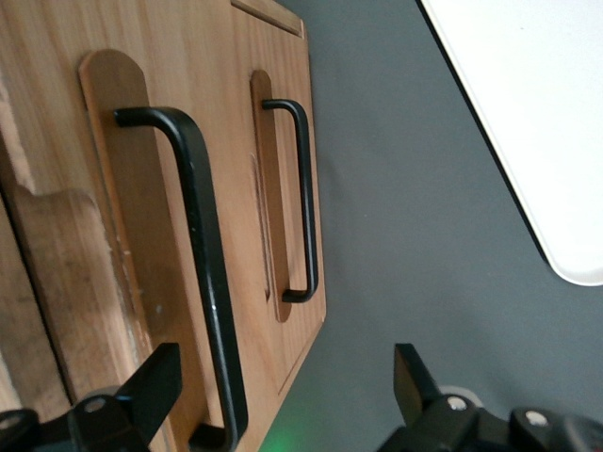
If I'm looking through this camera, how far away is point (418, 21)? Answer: Roughly 336 millimetres
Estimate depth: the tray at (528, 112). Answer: Roughly 328 millimetres
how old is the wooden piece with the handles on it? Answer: I can't tell its age from the photo.
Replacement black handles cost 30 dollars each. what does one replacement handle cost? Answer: 30 dollars
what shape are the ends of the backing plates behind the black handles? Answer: rounded
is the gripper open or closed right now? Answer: The gripper is open, with its two sides spread apart.
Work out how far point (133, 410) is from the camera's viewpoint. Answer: Roughly 105 millimetres
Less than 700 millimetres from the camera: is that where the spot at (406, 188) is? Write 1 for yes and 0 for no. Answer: 1
